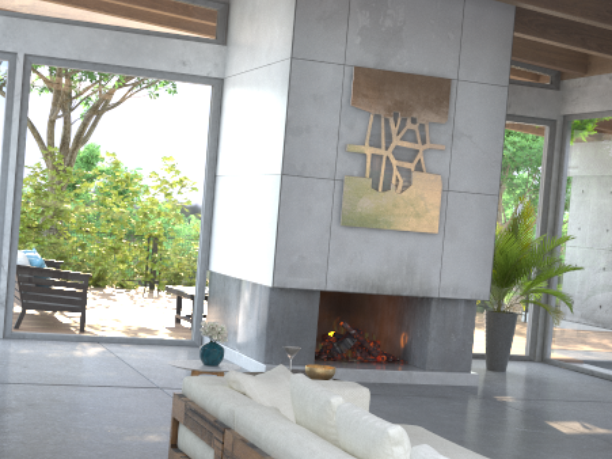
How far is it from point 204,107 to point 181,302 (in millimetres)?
1942

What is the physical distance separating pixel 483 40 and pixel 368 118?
1.30m

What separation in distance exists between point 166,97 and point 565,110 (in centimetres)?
440

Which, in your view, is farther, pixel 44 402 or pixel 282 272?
pixel 282 272

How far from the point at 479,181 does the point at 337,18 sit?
192 cm

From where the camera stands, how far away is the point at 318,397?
190 inches

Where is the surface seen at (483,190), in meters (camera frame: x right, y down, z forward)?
(1.58, -0.34, 10.66)

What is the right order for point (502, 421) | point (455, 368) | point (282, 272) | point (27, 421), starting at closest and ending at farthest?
point (27, 421), point (502, 421), point (282, 272), point (455, 368)

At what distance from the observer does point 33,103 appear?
451 inches

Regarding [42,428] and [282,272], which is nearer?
[42,428]

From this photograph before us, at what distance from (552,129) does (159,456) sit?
794 cm

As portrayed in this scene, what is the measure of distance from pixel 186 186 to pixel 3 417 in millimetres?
4942

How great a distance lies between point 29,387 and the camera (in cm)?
856

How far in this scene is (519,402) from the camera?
986cm

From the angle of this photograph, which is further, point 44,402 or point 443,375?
point 443,375

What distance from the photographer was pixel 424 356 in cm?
1074

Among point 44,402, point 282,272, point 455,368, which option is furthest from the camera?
point 455,368

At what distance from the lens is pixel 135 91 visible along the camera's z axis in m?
11.8

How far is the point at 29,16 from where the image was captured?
448 inches

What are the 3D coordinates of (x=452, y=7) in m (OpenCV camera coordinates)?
(1.27, -1.93, 10.50)

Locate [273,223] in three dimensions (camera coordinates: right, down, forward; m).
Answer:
(-0.27, -0.05, 10.14)

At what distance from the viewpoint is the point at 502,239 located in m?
13.2

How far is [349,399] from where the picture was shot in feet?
20.4
